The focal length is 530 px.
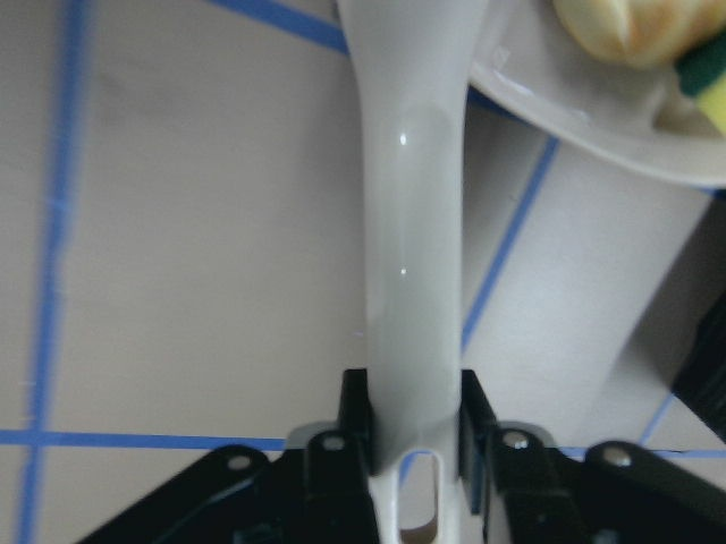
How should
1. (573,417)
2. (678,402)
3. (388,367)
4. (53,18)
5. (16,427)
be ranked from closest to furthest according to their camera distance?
(388,367)
(53,18)
(16,427)
(573,417)
(678,402)

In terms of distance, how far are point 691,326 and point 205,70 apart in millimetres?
393

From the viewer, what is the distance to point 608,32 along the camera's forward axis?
0.243 meters

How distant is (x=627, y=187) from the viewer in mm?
324

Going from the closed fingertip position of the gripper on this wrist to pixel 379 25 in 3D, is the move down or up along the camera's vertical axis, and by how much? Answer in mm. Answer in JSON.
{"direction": "up", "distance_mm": 94}

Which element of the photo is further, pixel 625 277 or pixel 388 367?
pixel 625 277

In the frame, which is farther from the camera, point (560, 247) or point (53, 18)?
point (560, 247)

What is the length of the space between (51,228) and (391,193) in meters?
0.175

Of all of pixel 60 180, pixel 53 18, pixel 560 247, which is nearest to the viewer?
pixel 53 18

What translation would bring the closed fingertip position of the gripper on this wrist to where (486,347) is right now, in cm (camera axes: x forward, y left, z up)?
(18.9, -6.3, -1.2)

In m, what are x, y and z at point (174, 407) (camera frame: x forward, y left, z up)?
(0.291, 0.109, -0.075)

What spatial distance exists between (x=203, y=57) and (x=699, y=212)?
324 mm

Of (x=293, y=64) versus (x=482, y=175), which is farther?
(x=482, y=175)

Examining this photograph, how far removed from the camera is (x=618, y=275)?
14.12 inches

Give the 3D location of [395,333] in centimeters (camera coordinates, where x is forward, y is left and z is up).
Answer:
(13.2, -0.6, -1.6)

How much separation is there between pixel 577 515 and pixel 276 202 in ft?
0.668

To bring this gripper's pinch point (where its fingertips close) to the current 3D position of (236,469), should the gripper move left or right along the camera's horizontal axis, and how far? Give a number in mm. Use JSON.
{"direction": "left", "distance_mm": 38}

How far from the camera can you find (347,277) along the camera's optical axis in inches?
11.36

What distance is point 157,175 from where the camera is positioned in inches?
9.16

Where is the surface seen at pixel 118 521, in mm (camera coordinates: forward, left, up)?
(89, 43, -42)

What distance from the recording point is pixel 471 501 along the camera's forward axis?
13.1cm

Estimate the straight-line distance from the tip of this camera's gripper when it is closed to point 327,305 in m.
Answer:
0.140

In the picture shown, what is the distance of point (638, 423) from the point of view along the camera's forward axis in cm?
45.0

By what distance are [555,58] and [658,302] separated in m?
0.210

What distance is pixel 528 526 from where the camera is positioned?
0.260ft

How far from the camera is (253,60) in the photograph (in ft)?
0.735

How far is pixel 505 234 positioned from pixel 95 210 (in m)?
0.213
